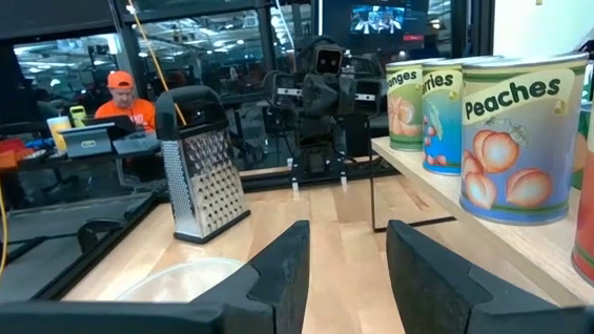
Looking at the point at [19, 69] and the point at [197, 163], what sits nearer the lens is the point at [197, 163].
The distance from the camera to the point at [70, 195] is 350.9 centimetres.
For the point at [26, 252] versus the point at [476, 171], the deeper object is the point at [26, 252].
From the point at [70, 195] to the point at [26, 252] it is 89.4 centimetres.
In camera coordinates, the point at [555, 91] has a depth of 17.7 centimetres.
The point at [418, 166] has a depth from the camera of 33.8 centimetres.
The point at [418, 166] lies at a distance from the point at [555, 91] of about 16.7 centimetres.
